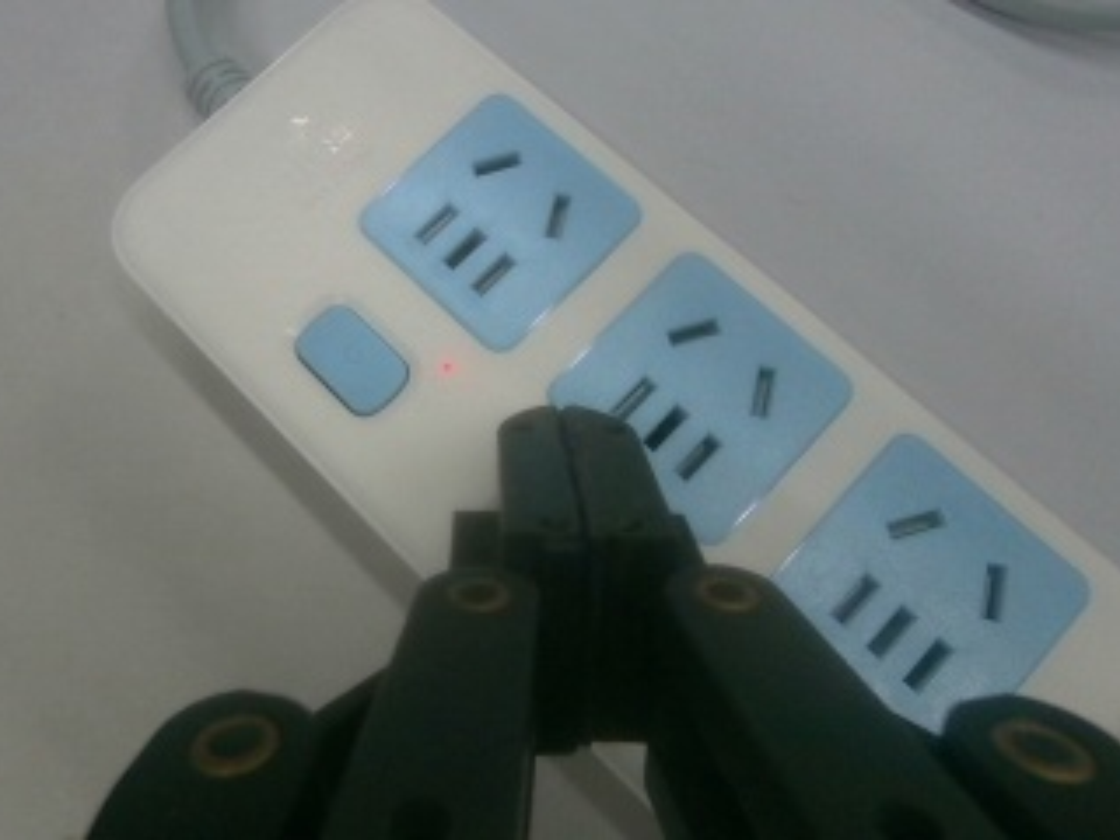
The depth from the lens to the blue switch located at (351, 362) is 11.8 cm.
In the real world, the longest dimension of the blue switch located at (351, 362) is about 1.8 cm.
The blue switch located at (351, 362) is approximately 1.1 cm in width.
